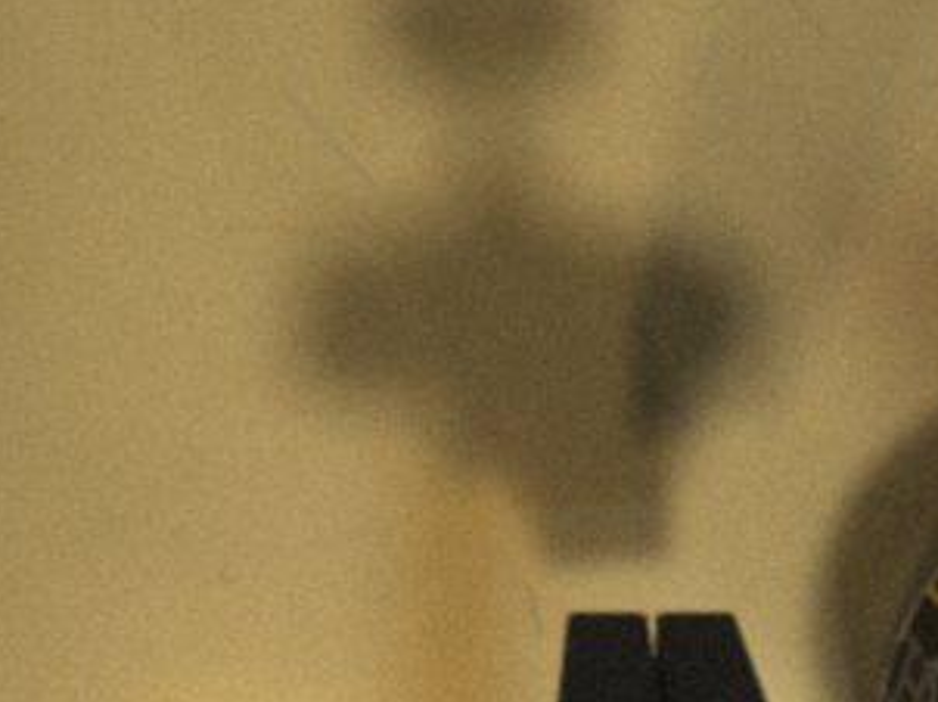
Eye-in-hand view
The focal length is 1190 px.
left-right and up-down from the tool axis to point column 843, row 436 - 1 inch right, 1 inch up
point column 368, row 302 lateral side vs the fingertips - left
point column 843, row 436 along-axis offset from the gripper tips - 1 inch
